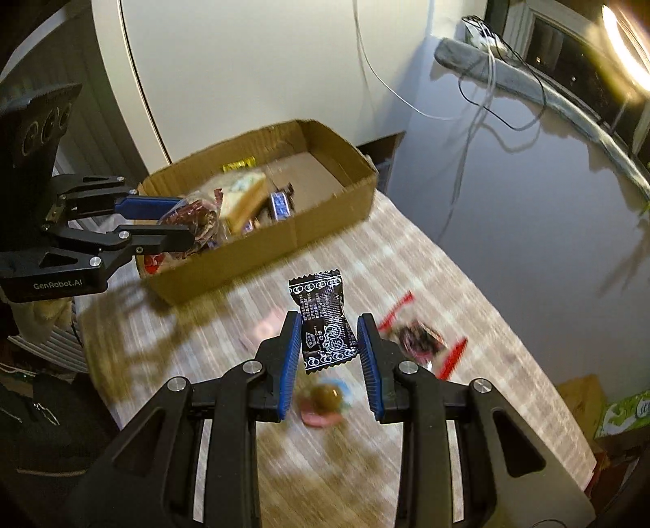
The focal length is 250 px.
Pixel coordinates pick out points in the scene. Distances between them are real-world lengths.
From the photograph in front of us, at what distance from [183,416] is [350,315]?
191mm

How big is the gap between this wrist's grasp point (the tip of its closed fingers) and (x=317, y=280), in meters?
0.024

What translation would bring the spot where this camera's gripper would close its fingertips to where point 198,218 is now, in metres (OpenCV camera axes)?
(-0.089, -0.062, 0.025)

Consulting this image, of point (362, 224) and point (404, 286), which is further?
point (362, 224)

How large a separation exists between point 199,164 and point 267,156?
9.9 centimetres

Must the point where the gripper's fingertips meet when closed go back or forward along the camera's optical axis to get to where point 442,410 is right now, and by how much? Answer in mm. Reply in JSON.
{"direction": "back", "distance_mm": 73}

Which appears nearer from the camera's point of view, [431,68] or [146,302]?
[146,302]

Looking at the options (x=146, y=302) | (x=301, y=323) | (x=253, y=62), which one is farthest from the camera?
(x=253, y=62)

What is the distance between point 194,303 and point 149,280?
0.065m

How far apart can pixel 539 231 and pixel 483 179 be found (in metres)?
0.200

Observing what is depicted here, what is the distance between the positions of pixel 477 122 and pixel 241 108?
52.6cm

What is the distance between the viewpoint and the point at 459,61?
385 mm

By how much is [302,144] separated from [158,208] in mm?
257

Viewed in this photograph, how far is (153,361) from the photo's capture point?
193 mm

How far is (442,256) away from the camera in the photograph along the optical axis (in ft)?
0.890

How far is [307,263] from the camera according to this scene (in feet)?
0.862

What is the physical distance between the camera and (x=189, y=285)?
0.688ft

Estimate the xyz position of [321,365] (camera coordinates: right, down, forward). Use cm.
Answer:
(-0.2, 5.2, 11.2)

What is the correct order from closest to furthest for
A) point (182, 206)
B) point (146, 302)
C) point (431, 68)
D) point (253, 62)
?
point (182, 206)
point (146, 302)
point (253, 62)
point (431, 68)

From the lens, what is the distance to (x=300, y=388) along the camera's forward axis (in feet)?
0.639

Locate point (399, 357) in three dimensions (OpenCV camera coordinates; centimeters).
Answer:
(2.8, 3.8, 8.6)

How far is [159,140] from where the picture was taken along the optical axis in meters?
0.303

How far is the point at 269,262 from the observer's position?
263 millimetres

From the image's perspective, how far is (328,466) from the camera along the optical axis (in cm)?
15.5

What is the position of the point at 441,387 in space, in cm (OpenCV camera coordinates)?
(4.0, 4.5, 7.1)

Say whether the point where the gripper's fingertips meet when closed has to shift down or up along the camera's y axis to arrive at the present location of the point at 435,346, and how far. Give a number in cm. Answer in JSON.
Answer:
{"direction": "down", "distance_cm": 3.9}

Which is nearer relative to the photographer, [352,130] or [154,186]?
[154,186]
